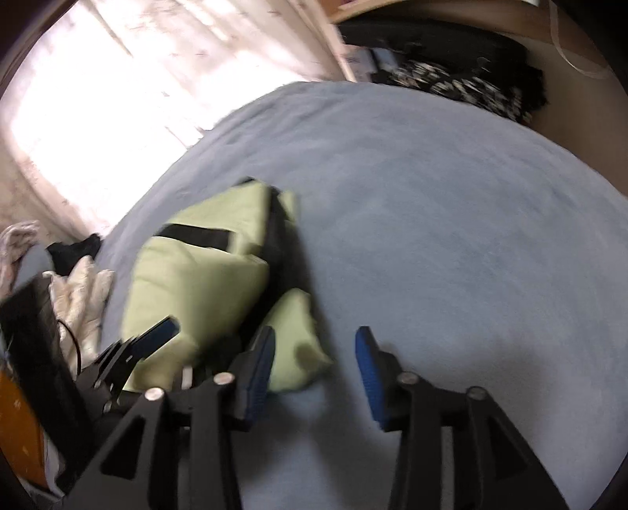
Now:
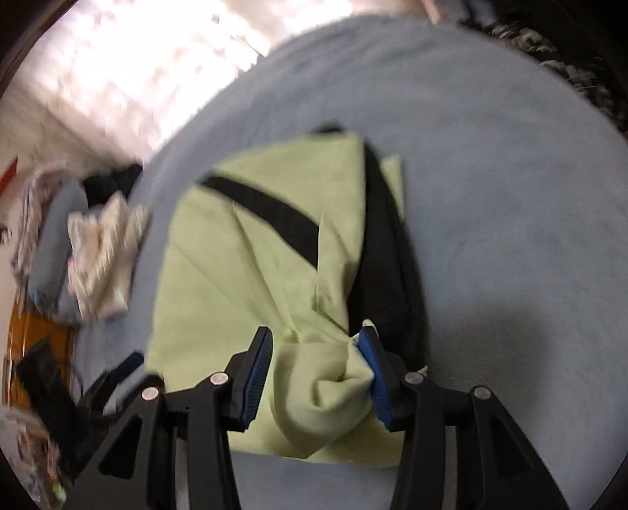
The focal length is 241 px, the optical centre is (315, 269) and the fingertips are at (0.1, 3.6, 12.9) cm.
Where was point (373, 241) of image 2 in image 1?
[273, 237]
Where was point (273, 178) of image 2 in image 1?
[209, 218]
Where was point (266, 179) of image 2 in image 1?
[204, 220]
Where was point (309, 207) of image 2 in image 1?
[232, 227]
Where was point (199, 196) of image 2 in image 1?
[157, 242]
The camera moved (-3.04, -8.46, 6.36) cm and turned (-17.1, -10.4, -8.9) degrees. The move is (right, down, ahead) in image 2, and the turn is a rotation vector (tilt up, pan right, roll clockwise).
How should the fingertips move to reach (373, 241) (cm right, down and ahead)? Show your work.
Match in image 1: (273, 237)
Lens distortion: small
With the camera's turn undone = (273, 237) rotated by (17.1, 10.4, 8.9) degrees = (327, 156)
Parallax in y = 156 - 241 = -85 px
Pixels from centre = 156 - 269 = -113 px
Depth = (focal length * move down - pixels from centre * move ahead) / parallax = (241 * (-8.46) - (-113) * 6.36) / (-85) = (-2038.86 - (-718.68)) / (-85) = -1320.18 / (-85) = 15.5 cm
Right of the camera = (x - centre x) * depth / focal length = (373 - 315) * 15.5 / 241 = 3.7 cm
Down from the camera = (y - centre y) * depth / focal length = (241 - 269) * 15.5 / 241 = -1.8 cm
From the fingertips = (right, down, depth) - fingertips = (3.7, -1.8, 15.5) - (0.1, 3.6, 12.9) = (3.6, -5.4, 2.6) cm
Between the fingers? no
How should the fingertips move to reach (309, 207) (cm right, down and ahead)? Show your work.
Match in image 1: (232, 227)
Lens distortion: small
With the camera's turn undone = (232, 227) rotated by (17.1, 10.4, 8.9) degrees = (286, 140)
Parallax in y = 140 - 207 = -67 px
Pixels from centre = 140 - 269 = -129 px
Depth = (focal length * move down - pixels from centre * move ahead) / parallax = (241 * (-8.46) - (-129) * 6.36) / (-67) = (-2038.86 - (-820.44)) / (-67) = -1218.42 / (-67) = 18.2 cm
Right of the camera = (x - centre x) * depth / focal length = (309 - 315) * 18.2 / 241 = -0.5 cm
Down from the camera = (y - centre y) * depth / focal length = (207 - 269) * 18.2 / 241 = -4.7 cm
From the fingertips = (right, down, depth) - fingertips = (-0.5, -4.7, 18.2) - (0.1, 3.6, 12.9) = (-0.6, -8.3, 5.3) cm
Between the fingers? no
